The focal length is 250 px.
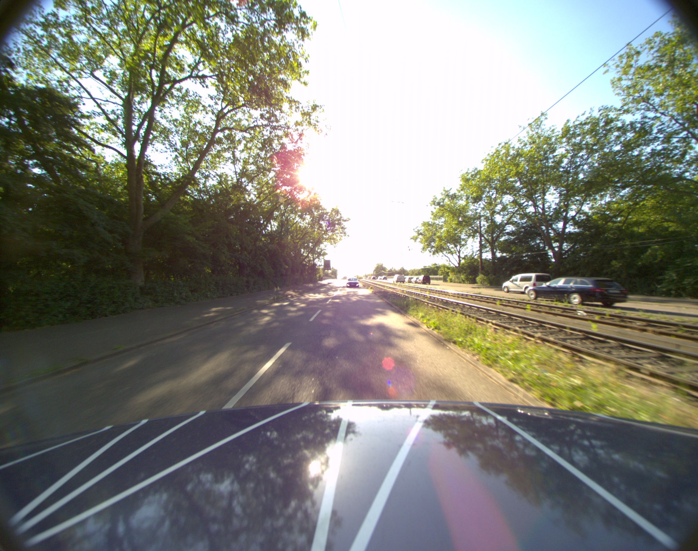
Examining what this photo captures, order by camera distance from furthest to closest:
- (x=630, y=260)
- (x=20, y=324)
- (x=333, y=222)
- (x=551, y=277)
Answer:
1. (x=333, y=222)
2. (x=551, y=277)
3. (x=630, y=260)
4. (x=20, y=324)

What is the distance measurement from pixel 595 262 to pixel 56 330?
34.9 metres

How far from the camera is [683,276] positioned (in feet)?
50.2

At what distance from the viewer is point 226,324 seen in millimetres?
9518

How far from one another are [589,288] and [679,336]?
21.4ft

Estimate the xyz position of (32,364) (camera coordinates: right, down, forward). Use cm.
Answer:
(-637, 172, 492)

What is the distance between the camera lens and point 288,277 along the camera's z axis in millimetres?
35411

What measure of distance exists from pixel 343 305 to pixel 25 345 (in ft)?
36.6

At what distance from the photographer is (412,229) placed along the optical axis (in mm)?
51734

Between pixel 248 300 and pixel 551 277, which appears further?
pixel 551 277

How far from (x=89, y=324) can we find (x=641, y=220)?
4796 cm

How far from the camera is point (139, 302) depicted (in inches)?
433

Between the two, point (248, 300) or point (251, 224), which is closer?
point (248, 300)

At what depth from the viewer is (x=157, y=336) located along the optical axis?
718 centimetres

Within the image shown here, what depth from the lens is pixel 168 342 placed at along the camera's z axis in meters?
6.84

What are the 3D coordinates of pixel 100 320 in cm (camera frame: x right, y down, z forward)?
(-952, 159, 933)

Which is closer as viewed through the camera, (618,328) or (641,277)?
(618,328)

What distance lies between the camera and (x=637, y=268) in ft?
58.8

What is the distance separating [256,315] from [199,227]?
21.6 feet

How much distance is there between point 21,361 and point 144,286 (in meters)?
7.49

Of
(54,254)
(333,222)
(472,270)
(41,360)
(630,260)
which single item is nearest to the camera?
(41,360)

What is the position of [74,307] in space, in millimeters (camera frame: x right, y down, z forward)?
(-9460, 1010, 8418)

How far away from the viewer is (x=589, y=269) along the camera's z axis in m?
21.3
